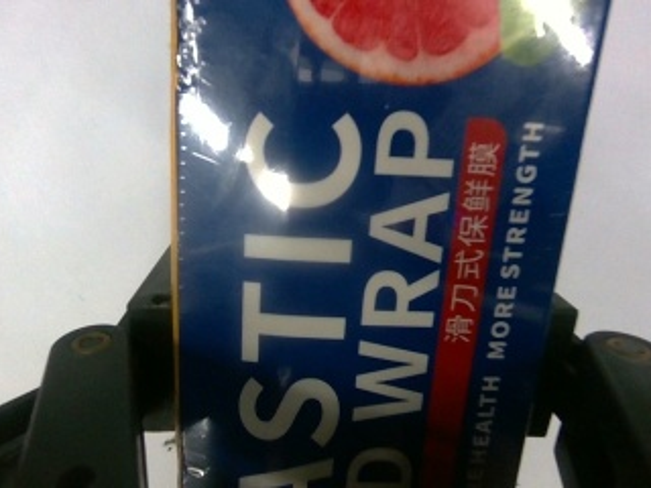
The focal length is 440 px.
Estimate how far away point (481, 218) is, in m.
0.051
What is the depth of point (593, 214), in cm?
20.0
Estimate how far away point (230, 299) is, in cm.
5.4
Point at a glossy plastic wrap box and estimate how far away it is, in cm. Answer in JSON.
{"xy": [379, 125], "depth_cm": 4.8}
